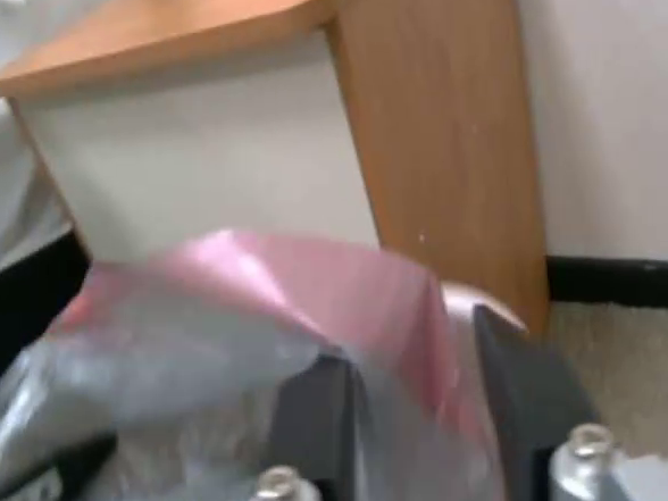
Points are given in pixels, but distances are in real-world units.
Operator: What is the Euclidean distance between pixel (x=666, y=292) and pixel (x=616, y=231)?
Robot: about 0.084m
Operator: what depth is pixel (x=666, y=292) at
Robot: about 0.634m
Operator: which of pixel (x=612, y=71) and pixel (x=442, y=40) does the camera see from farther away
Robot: pixel (x=612, y=71)
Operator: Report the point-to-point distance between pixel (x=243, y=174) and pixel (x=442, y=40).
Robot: about 0.172m
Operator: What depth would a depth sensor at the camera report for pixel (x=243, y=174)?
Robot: about 0.422m
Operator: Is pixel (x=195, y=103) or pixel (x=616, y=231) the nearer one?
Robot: pixel (x=195, y=103)
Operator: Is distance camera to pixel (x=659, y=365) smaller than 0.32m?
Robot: no
